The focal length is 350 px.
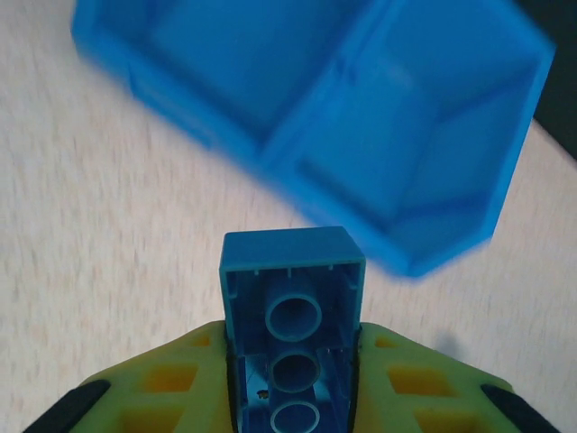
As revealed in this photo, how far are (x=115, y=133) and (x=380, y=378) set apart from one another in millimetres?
272

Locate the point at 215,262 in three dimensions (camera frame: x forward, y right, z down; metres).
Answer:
(0.284, -0.059, 0.038)

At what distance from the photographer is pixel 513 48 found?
1.026 feet

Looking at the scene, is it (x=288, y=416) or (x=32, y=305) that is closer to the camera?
(x=288, y=416)

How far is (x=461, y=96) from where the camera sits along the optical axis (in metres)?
0.374

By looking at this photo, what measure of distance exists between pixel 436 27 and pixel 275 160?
0.734ft

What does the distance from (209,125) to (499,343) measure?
0.383m

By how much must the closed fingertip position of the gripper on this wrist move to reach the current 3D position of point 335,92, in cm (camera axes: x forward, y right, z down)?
(12.1, 2.8, -11.0)

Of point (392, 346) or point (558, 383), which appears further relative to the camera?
point (558, 383)

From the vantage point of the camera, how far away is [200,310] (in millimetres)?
274

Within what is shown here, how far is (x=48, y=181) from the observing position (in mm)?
248

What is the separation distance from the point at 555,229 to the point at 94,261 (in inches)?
20.78

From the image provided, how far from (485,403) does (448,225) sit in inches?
9.50

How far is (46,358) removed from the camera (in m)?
0.232

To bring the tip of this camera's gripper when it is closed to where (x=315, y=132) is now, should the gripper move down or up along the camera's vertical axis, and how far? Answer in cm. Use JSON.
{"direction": "up", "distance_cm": 8.8}

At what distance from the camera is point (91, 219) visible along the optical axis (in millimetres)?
255

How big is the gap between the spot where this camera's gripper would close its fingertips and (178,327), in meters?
0.199

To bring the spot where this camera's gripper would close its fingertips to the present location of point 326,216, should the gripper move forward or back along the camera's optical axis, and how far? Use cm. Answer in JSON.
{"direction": "forward", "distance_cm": 17.6}

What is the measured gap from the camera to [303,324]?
0.082 m

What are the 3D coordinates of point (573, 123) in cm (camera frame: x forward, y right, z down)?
(44.5, 36.6, -11.9)

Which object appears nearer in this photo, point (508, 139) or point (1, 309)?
point (1, 309)

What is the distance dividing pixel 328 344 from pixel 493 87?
35.6 centimetres

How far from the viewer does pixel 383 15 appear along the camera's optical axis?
239mm

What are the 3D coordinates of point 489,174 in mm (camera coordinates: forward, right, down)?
(271, 157, -32)

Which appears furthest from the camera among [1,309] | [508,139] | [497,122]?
[497,122]

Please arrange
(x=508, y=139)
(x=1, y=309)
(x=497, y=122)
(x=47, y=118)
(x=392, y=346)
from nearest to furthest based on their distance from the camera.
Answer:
(x=392, y=346) < (x=1, y=309) < (x=47, y=118) < (x=508, y=139) < (x=497, y=122)

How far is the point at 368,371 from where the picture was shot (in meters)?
0.066
